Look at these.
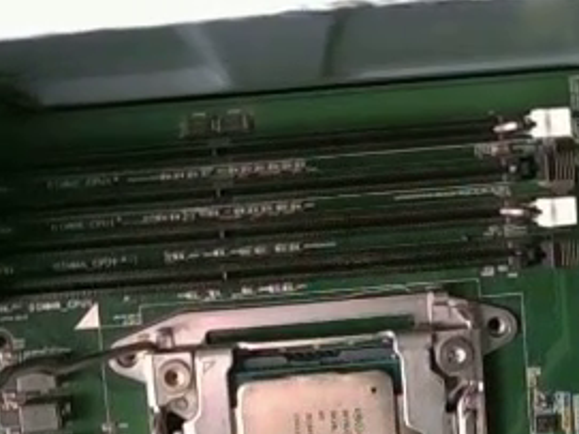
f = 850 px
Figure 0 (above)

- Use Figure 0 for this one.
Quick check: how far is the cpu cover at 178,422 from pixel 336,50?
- 10.5 cm.
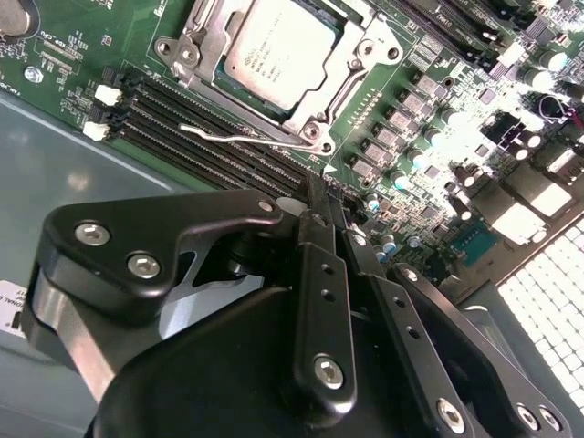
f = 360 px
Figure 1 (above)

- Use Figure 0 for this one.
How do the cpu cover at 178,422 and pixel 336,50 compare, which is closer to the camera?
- Pixel 336,50.
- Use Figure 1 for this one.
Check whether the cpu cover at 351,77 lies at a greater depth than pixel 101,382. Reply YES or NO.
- YES.
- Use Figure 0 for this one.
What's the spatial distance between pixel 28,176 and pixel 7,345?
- 4.3 cm.
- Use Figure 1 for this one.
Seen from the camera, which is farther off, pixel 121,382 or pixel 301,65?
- Pixel 301,65.
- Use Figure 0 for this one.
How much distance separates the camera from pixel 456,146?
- 20.8 cm.
